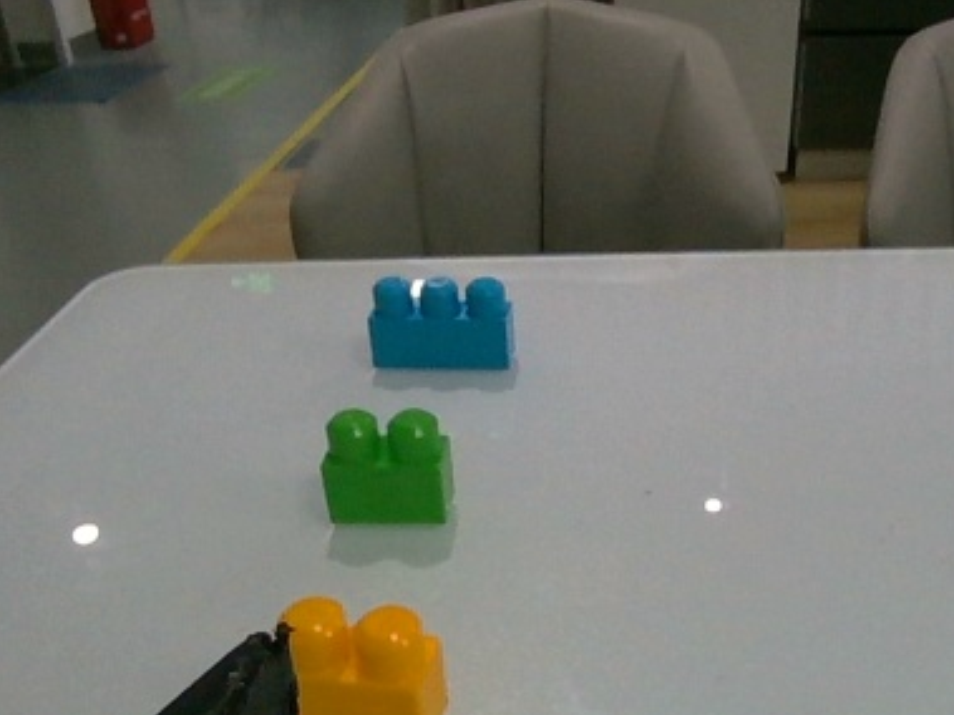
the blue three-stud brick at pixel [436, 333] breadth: 2.4 inches
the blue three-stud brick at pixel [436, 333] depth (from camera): 27.1 inches
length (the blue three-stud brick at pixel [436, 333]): 3.8 inches
